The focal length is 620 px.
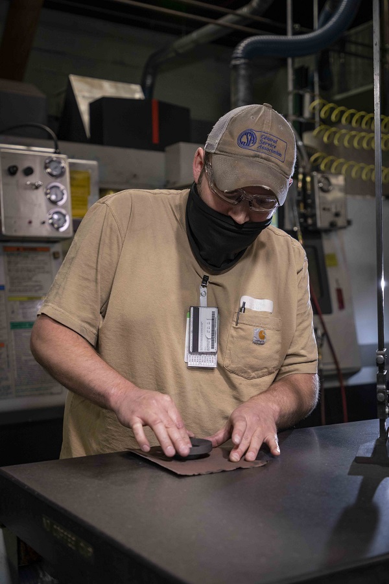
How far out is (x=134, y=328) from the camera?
4.05ft

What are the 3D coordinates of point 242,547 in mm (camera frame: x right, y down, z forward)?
(47, 246, 604)

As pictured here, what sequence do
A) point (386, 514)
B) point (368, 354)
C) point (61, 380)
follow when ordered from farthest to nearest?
point (368, 354)
point (61, 380)
point (386, 514)

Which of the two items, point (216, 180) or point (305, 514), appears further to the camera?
point (216, 180)

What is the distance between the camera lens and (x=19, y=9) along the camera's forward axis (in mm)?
3691

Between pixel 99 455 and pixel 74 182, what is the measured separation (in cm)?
188

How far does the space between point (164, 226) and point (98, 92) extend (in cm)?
257

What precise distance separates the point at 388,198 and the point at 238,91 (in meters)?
1.11

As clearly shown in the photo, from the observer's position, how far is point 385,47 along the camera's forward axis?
3676 mm

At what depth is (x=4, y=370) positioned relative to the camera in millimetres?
2559

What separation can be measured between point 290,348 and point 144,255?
383 mm

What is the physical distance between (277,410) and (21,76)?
10.9ft

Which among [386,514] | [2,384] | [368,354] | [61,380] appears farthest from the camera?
[368,354]

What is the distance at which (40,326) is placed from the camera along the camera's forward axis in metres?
1.19

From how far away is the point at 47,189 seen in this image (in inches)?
98.5

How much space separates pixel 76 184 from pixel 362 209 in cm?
179

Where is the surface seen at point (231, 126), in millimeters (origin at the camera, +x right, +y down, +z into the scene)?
(70, -309, 1167)

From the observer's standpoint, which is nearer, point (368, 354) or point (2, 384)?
point (2, 384)

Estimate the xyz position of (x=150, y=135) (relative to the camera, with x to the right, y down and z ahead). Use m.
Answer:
(-0.23, -0.82, 3.27)

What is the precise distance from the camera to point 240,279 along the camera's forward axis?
134 cm

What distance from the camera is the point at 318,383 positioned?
1400mm

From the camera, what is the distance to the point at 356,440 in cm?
111
